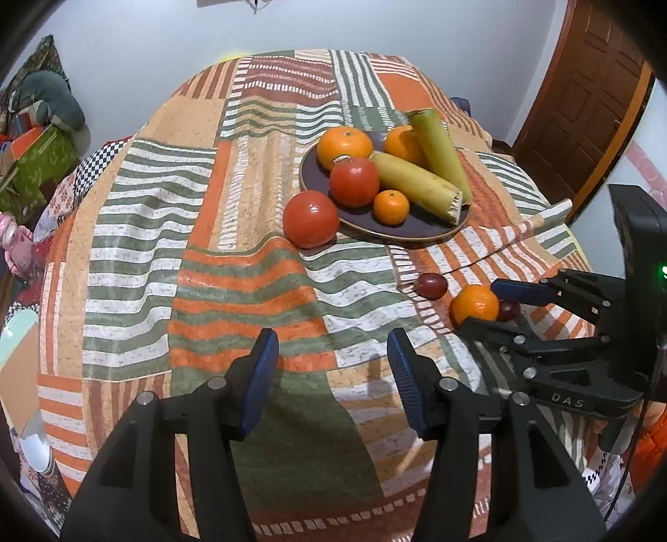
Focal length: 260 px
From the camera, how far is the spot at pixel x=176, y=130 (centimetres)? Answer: It's roughly 27.2 centimetres from the lens.
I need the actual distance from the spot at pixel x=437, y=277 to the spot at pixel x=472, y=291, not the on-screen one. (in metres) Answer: Somewhere around 0.030 metres.
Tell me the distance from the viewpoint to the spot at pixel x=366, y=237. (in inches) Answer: I'd estimate 9.0 inches.
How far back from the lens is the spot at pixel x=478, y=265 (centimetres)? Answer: Close to 21.4 centimetres.
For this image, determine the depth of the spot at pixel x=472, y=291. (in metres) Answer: Close to 0.173 metres.
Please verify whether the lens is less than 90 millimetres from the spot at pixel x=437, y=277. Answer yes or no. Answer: no
